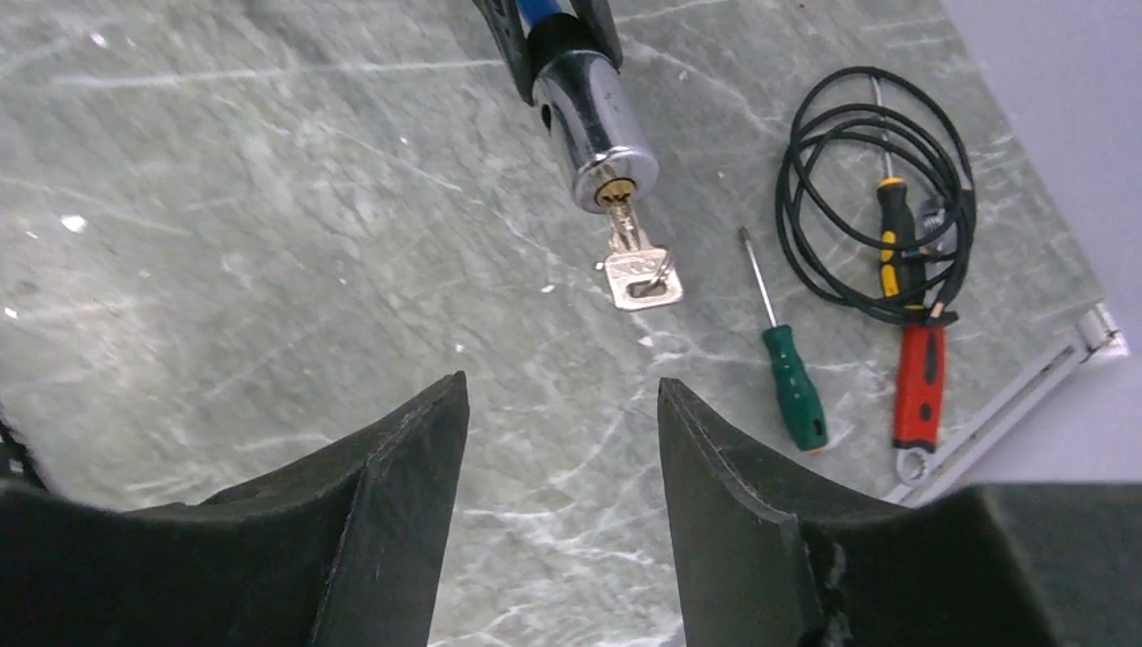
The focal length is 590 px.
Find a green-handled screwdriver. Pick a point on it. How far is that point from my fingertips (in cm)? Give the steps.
Where the fingertips would meet: at (559, 394), depth ≈ 14.9 cm
Green-handled screwdriver: at (799, 401), depth ≈ 39.4 cm
Forward = object depth - fingertip depth = 39.4 - 14.9 = 24.5 cm
Right of the fingertips ≈ 15.3 cm
Down from the fingertips ≈ 3.5 cm
Straight-line distance = √(forward² + right² + down²) = √(24.5² + 15.3² + 3.5²) = 29.1 cm
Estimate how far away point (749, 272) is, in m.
0.419
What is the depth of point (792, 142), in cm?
42.5
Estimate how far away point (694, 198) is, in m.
0.414
